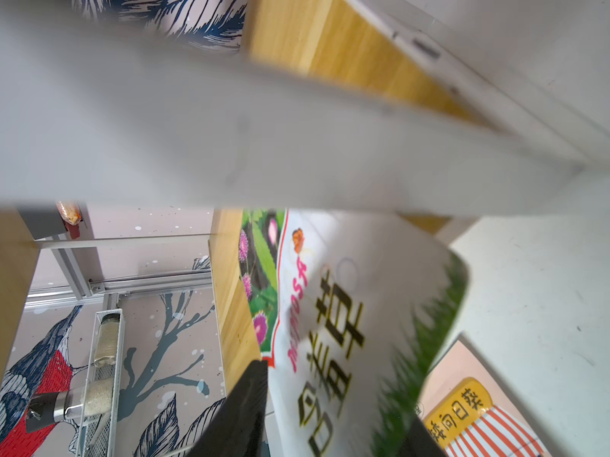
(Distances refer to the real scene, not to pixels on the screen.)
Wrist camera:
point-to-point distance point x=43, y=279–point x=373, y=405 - 35.5 in
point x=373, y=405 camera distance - 2.4 in
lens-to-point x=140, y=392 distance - 26.3 in
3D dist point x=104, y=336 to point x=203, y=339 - 9.7 in
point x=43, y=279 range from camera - 26.0 in
